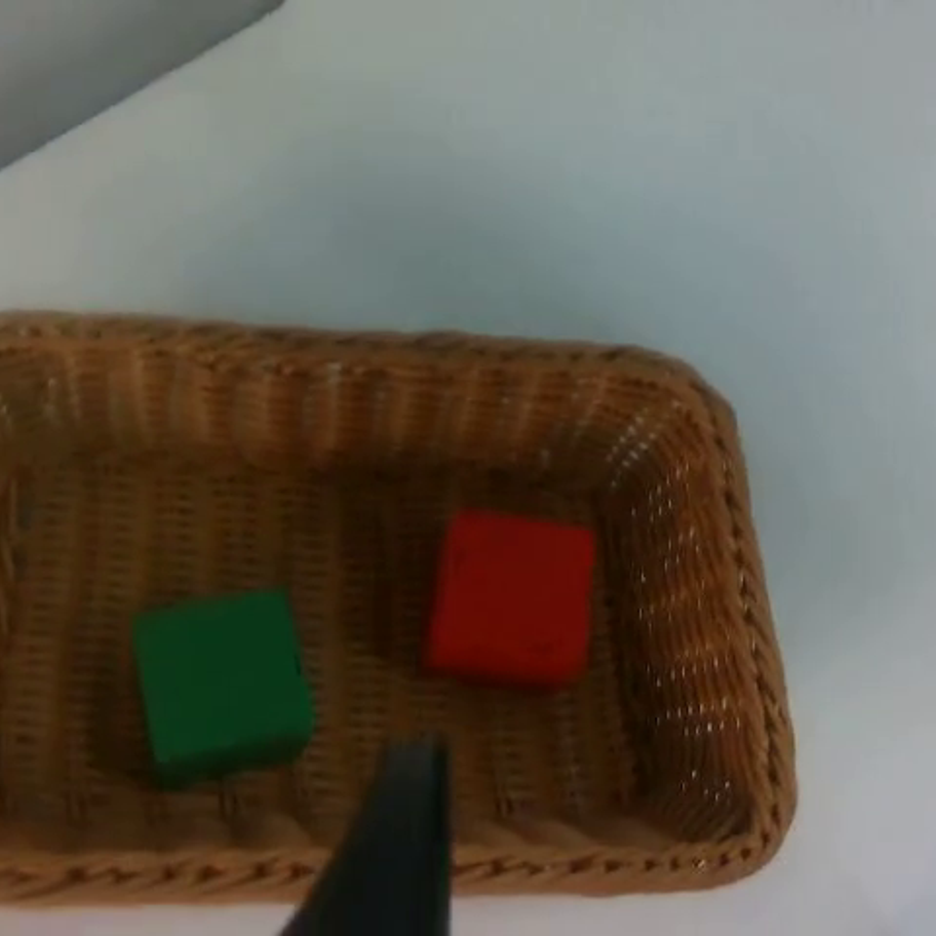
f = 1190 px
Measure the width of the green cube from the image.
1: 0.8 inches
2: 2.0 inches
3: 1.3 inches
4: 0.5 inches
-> 2
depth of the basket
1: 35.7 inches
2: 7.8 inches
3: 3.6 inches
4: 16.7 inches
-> 4
